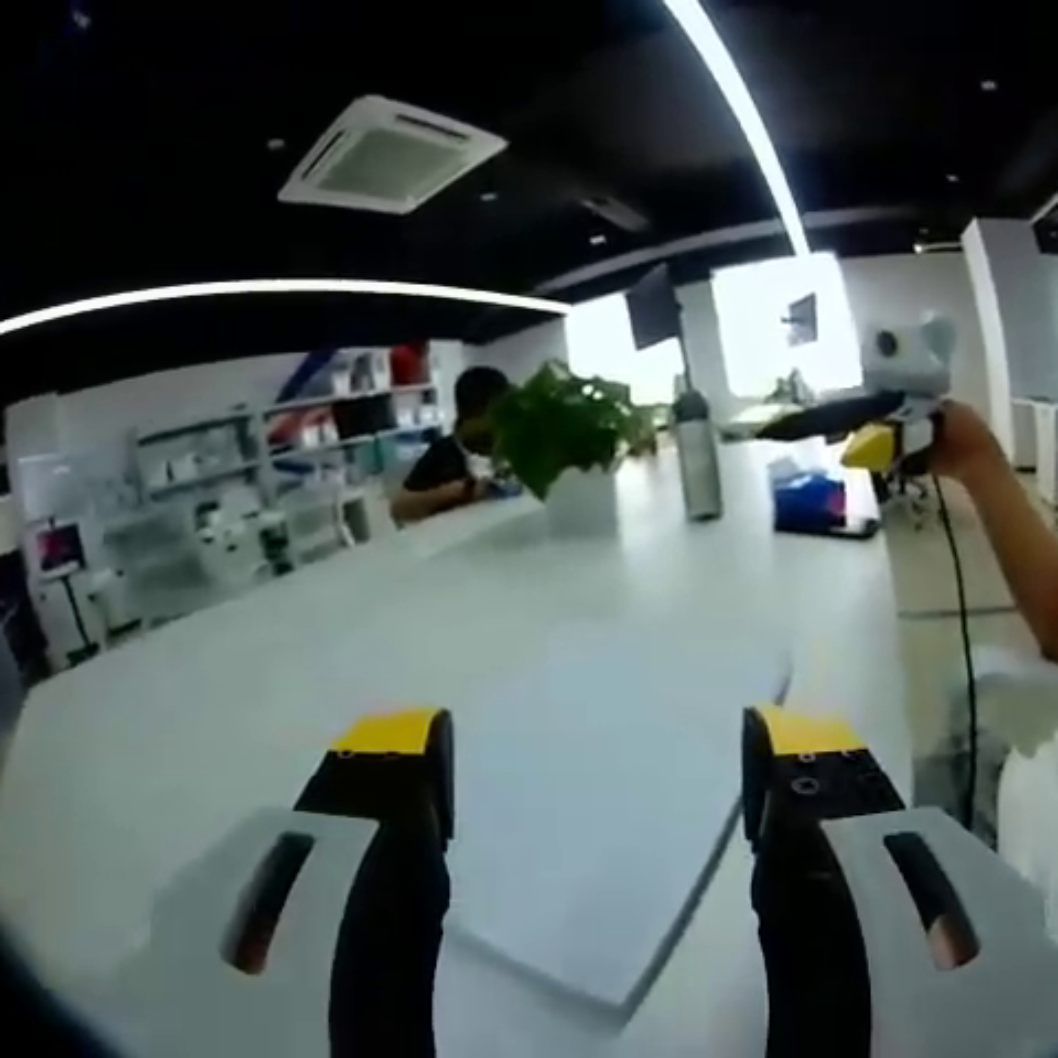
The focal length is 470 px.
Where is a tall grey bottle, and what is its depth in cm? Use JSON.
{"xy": [695, 435], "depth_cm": 81.6}
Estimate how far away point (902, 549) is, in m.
2.461
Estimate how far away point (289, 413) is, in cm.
442.2
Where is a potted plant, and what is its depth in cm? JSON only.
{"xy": [563, 428], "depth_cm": 83.4}
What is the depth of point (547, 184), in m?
3.086
